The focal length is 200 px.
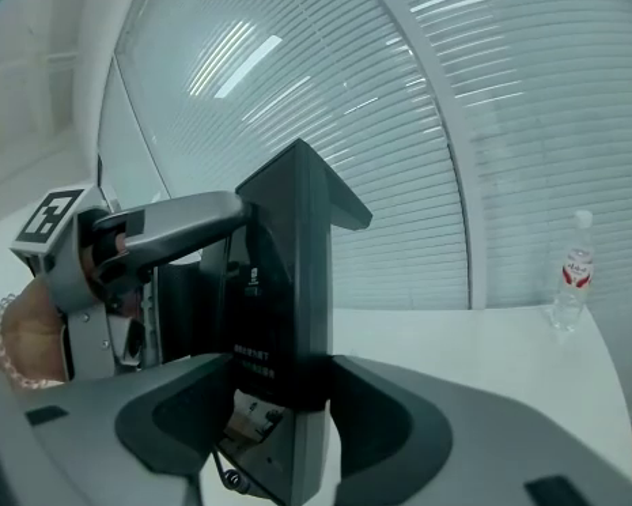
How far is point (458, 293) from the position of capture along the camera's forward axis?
0.47 metres

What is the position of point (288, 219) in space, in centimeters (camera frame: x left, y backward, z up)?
(1.3, -9.8, 1.6)

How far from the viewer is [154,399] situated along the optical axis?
0.04m

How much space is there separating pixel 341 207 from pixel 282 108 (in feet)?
1.54

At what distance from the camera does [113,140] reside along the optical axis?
89.8 centimetres

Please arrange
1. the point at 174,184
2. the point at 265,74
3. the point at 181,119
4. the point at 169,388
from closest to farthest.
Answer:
the point at 169,388 → the point at 265,74 → the point at 181,119 → the point at 174,184

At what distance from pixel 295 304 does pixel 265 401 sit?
2.03 inches

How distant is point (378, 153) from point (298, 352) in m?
0.45

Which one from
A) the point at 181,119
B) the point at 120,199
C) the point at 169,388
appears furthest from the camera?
the point at 120,199

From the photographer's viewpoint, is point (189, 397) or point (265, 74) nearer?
point (189, 397)

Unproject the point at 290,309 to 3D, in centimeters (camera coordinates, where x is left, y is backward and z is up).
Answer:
(1.1, -8.8, -2.5)

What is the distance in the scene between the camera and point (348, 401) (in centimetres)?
7.4

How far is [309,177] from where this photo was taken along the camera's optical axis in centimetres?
10.2

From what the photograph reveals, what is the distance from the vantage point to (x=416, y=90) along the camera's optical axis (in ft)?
1.05

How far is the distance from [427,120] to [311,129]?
25.2 centimetres

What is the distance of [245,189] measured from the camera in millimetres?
119

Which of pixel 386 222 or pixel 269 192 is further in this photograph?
pixel 386 222

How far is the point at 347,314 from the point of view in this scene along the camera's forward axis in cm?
59.8

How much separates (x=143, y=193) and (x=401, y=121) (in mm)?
1356

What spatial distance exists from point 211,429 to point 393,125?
1.641ft

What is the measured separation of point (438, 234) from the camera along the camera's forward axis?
43.6 cm

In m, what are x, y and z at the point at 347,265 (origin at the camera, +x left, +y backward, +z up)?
(-0.090, -0.589, -0.037)
